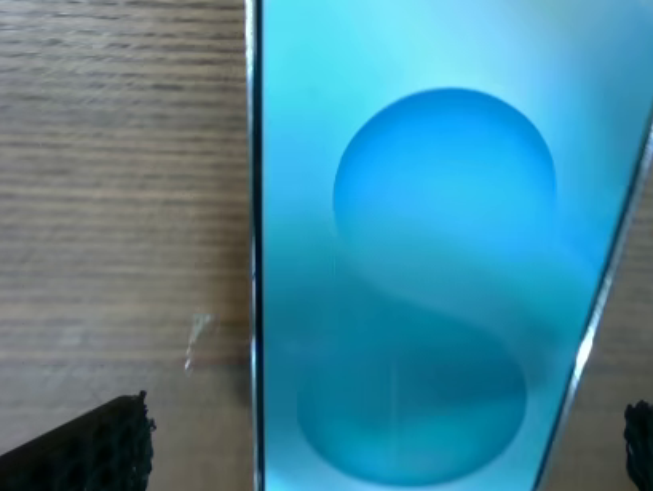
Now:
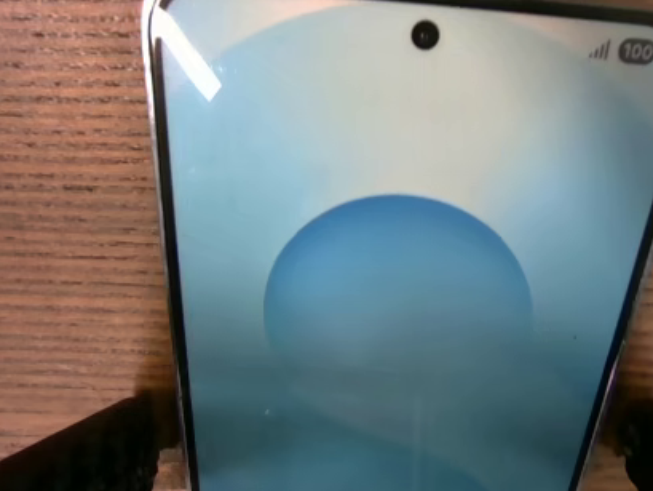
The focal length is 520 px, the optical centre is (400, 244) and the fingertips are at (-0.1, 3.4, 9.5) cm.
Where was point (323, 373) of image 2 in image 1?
[382, 245]
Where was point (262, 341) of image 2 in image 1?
[330, 220]
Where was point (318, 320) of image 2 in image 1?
[382, 198]
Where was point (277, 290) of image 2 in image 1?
[345, 173]
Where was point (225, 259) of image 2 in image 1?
[304, 146]
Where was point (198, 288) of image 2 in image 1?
[278, 174]
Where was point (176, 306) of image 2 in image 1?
[257, 190]
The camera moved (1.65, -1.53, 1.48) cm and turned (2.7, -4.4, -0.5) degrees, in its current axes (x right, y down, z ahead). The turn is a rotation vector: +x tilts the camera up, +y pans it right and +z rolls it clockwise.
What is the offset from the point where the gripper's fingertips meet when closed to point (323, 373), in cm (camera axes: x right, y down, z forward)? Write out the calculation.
Same point in image 1: (382, 245)
Lens distortion: small
With the camera's turn undone = (382, 245) rotated by (-2.7, 4.4, 0.5) degrees = (422, 270)
Parallax in y = 270 - 373 = -103 px
Pixels from centre = 270 - 244 = 26 px
Depth = (focal length · move down - pixels from centre · move ahead) / parallax = (520 · (-1.53) - 26 · 1.48) / (-103) = (-795.6 - 38.48) / (-103) = -834.08 / (-103) = 8.1 cm
Right of the camera = (x - centre x) · depth / focal length = (323 - 400) · 8.1 / 520 = -1.2 cm
Down from the camera = (y - centre y) · depth / focal length = (373 - 244) · 8.1 / 520 = 2.0 cm
Offset = (right, down, depth) - fingertips = (-1.2, 2.0, 8.1) - (-0.1, 3.4, 9.5) = (-1.1, -1.4, -1.4) cm
Between the fingers? no
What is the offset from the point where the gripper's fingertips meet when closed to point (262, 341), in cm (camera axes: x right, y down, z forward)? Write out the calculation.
Same point in image 1: (330, 220)
Lens distortion: small
With the camera's turn undone = (330, 220) rotated by (-2.7, 4.4, 0.5) degrees = (370, 244)
Parallax in x = 370 - 262 = 108 px
Pixels from centre = 370 - 400 = -30 px
Depth = (focal length · move right - pixels from centre · move ahead) / parallax = (520 · 1.65 - (-30) · 1.48) / 108 = (858 - (-44.4)) / 108 = 902.4 / 108 = 8.4 cm
Right of the camera = (x - centre x) · depth / focal length = (262 - 400) · 8.4 / 520 = -2.2 cm
Down from the camera = (y - centre y) · depth / focal length = (341 - 244) · 8.4 / 520 = 1.6 cm
Offset = (right, down, depth) - fingertips = (-2.2, 1.6, 8.4) - (-0.1, 3.4, 9.5) = (-2.1, -1.8, -1.1) cm
Between the fingers? no
